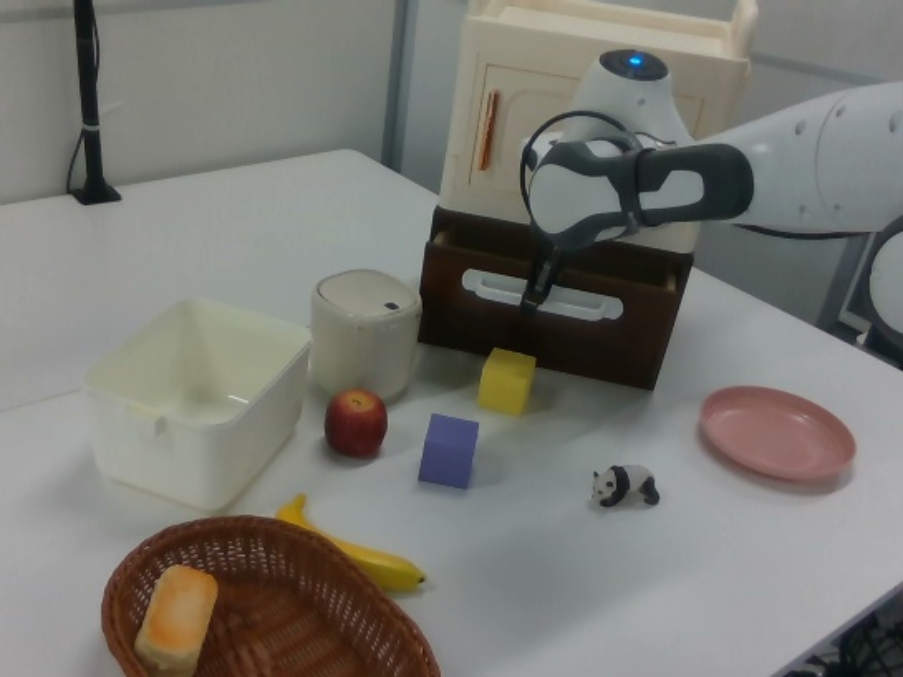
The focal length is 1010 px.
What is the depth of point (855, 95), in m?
0.742
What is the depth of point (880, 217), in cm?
73.1
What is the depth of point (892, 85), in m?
0.726
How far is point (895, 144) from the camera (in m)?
0.693
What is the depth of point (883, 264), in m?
0.651
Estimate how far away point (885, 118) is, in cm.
70.3
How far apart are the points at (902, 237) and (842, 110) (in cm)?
14.7
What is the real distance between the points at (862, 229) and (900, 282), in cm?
14.2
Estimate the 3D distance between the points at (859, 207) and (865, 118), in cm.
6.3
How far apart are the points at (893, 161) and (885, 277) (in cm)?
10.2
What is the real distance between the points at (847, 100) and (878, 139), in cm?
5.6
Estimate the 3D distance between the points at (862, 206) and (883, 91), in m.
0.081
